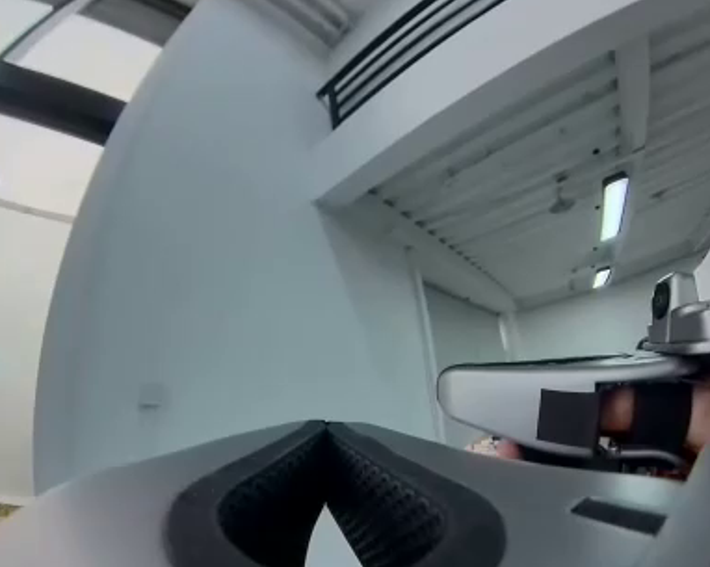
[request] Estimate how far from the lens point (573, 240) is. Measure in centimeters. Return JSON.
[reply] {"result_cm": 313.2}
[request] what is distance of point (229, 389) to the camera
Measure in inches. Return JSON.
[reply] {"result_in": 38.2}
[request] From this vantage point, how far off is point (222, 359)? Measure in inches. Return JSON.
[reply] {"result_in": 38.8}
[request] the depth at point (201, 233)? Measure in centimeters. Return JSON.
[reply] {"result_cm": 105.4}
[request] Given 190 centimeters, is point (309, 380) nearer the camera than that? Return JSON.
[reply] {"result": true}
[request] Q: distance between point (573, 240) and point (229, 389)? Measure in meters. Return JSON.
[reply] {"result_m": 4.023}
